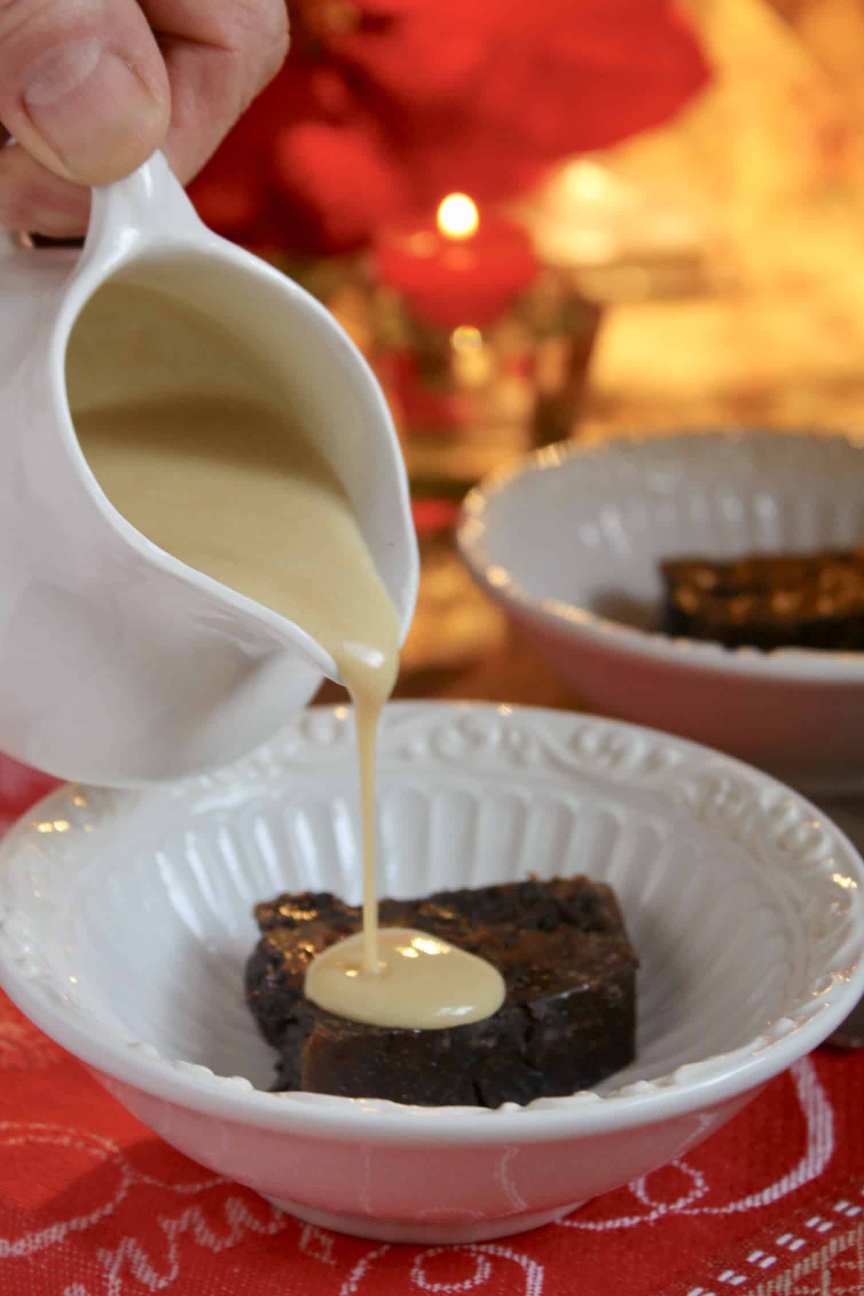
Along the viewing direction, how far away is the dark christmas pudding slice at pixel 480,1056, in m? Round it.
0.40m
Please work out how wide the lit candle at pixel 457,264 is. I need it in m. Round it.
0.04m
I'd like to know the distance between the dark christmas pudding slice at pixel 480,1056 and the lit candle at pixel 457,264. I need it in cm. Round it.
27cm
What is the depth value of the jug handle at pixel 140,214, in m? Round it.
0.38m
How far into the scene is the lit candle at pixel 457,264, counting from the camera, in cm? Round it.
61cm
